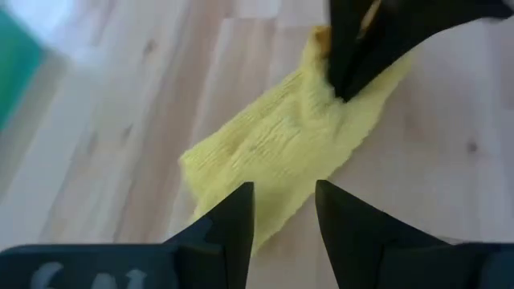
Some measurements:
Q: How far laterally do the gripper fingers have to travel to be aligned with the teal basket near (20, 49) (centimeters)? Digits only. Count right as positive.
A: -21.1
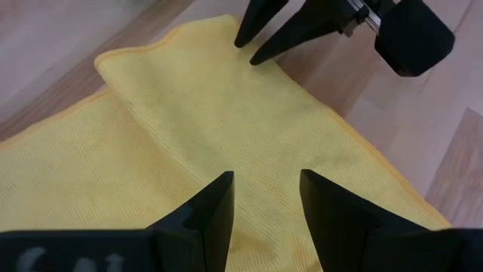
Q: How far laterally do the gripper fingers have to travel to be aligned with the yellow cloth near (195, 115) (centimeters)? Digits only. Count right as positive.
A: -4.9
